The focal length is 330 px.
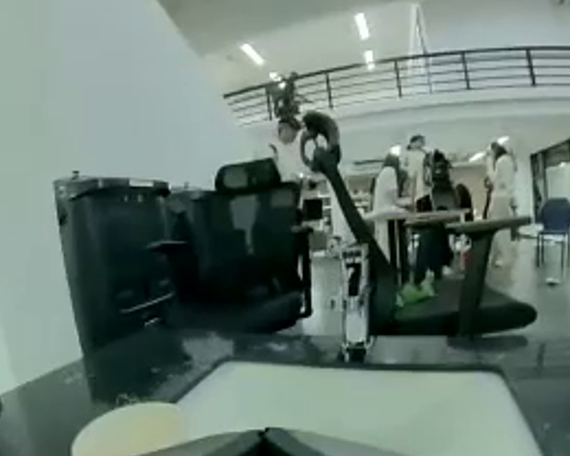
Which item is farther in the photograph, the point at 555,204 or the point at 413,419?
the point at 555,204

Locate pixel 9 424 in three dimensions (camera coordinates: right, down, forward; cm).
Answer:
(-35.8, 24.5, 30.3)

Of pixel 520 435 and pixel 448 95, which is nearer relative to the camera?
pixel 520 435

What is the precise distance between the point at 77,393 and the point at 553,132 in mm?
7232

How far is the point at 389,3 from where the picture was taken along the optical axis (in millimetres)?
5548

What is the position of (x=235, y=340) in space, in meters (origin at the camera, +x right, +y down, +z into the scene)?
(-0.094, 0.215, 0.600)

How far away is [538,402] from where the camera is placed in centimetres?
30.4

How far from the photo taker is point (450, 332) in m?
0.896

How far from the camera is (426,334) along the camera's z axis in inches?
35.87

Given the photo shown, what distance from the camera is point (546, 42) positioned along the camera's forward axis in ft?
15.503

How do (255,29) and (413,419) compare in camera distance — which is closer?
(413,419)

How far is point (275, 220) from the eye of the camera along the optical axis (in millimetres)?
1600

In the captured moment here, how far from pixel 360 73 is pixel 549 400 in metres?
6.589

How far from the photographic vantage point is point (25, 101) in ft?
2.547

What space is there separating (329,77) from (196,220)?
551.4 cm

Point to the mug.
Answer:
(132, 435)

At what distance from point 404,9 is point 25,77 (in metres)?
6.753

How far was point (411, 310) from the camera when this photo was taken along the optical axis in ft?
3.288
